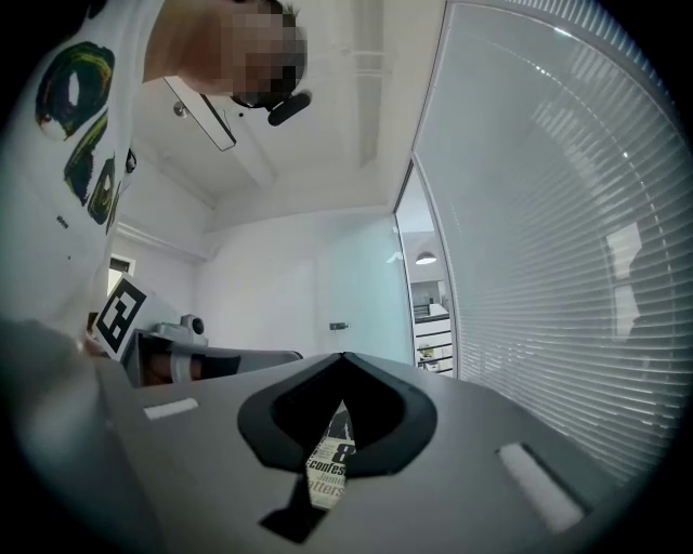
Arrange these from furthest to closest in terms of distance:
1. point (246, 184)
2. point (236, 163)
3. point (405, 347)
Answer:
point (246, 184)
point (236, 163)
point (405, 347)

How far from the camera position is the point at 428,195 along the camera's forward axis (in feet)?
3.332

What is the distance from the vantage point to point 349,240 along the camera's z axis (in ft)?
6.418

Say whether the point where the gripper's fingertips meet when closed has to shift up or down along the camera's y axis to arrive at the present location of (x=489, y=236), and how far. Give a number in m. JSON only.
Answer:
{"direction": "up", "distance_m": 0.208}

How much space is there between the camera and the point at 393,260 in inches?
73.71

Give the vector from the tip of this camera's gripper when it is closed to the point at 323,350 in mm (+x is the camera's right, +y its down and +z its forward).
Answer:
(-255, 800, 1608)

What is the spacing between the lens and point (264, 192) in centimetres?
226.7

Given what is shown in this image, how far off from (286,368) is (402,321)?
5.993 feet

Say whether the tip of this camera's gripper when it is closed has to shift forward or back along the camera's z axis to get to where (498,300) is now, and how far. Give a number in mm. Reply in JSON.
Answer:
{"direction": "forward", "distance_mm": 411}

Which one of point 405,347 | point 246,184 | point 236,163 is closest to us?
point 405,347

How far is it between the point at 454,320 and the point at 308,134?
2.592 m

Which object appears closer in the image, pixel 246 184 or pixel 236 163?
pixel 236 163

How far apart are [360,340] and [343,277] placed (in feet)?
2.381

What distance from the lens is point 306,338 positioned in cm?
175.5

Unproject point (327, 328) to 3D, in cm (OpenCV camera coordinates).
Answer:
(-21.4, 61.1, 176.1)

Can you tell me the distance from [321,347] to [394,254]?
136.8 centimetres

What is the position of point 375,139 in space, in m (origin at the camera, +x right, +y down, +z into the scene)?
(0.402, -1.906, 1.907)

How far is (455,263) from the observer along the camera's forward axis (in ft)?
2.716

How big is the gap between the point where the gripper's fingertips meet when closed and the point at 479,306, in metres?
0.832

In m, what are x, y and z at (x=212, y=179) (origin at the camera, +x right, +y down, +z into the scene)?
(-2.161, -1.530, 1.974)

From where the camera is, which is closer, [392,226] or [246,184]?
[392,226]

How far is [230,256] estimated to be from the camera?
2062 millimetres

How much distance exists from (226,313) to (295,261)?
1203 millimetres

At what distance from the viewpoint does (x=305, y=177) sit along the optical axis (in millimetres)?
2254

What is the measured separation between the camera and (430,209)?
101.5 cm

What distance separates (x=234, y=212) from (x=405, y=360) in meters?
3.202
